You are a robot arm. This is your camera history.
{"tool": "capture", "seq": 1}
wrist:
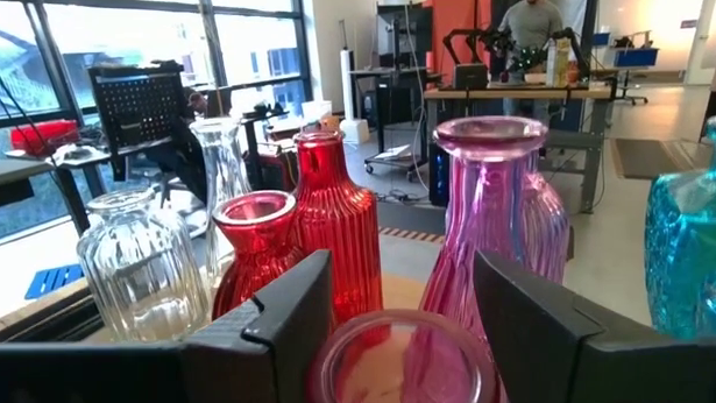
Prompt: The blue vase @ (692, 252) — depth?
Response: roughly 0.16 meters

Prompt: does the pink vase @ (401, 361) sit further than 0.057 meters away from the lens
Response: yep

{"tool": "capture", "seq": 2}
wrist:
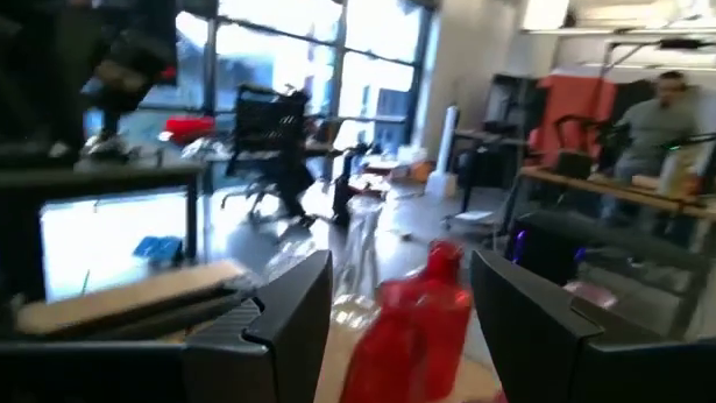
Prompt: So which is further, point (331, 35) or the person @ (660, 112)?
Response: point (331, 35)

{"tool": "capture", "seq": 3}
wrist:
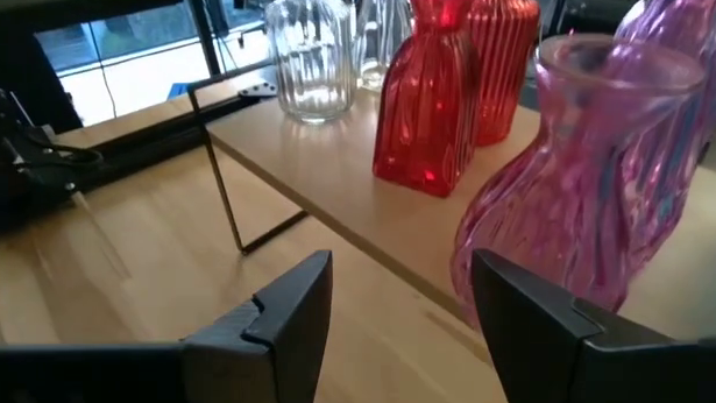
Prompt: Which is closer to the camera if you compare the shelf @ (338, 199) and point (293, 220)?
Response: the shelf @ (338, 199)

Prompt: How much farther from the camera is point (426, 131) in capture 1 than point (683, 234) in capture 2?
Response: 0.74 meters

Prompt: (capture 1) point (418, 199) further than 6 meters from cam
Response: nope

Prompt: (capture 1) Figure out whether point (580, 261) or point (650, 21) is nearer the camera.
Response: point (580, 261)

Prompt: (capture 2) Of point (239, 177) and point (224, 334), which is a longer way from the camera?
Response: point (239, 177)

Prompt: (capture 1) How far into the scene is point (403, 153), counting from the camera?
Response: roughly 3.61 meters

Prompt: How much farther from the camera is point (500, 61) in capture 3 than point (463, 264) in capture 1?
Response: 0.10 meters

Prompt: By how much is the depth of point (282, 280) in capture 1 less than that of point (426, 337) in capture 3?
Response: 0.23 meters

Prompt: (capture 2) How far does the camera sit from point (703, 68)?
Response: roughly 2.88 meters

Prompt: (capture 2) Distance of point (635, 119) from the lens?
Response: roughly 2.77 meters

